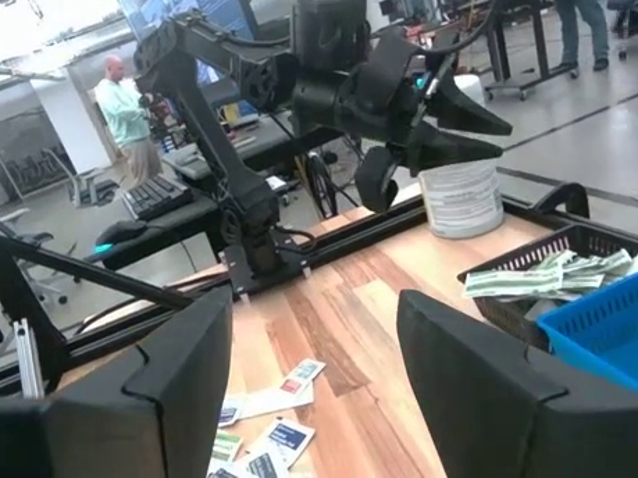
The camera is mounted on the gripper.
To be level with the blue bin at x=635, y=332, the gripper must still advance 23.8 centimeters.
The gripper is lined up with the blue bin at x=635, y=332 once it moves 30.5 centimeters to the right and 16.6 centimeters down.
